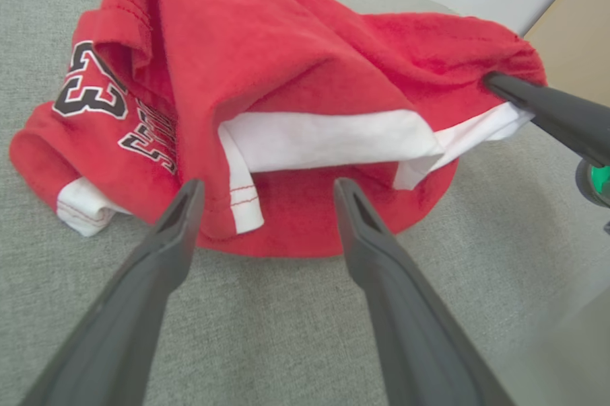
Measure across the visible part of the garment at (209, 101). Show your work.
Actual size ~ 20.8 cm
Opposite edges: (72, 54), (449, 184)
Size in pixels = sqrt((449 - 72)**2 + (184 - 54)**2) = 399 px
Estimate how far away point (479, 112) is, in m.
0.182
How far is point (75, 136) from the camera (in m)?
0.115
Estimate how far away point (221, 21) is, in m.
0.109
